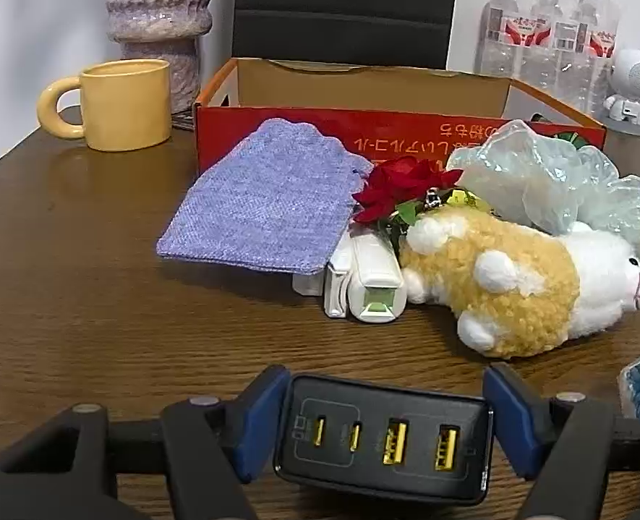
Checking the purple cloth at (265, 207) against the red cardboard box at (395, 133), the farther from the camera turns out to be the red cardboard box.
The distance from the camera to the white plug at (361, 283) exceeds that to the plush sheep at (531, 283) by 41 mm.
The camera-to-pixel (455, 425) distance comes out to 130 mm.
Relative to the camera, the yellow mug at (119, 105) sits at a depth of 472 mm.
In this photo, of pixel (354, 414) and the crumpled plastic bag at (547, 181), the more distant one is the crumpled plastic bag at (547, 181).
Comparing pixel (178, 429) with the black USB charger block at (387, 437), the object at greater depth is the black USB charger block at (387, 437).
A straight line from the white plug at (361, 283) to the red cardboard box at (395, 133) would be 166 mm long.
